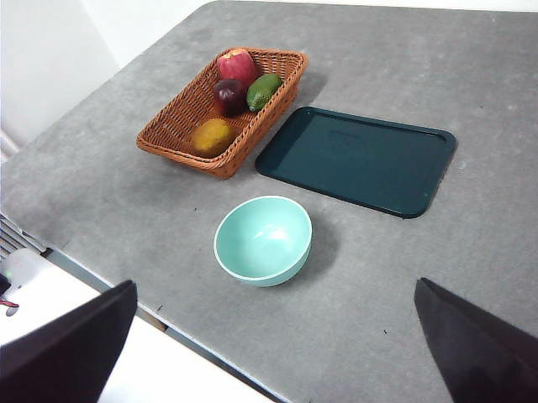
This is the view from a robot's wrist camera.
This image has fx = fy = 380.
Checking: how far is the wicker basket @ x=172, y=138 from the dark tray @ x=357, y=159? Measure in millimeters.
About 326mm.
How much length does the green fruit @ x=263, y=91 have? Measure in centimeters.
Around 7.5cm, longest side.
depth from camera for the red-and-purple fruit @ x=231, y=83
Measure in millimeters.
654mm, roughly.
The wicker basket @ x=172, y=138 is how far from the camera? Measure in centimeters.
67.2cm.
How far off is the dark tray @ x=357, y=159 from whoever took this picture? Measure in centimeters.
56.4cm.
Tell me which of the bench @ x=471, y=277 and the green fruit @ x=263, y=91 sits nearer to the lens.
The bench is nearer.
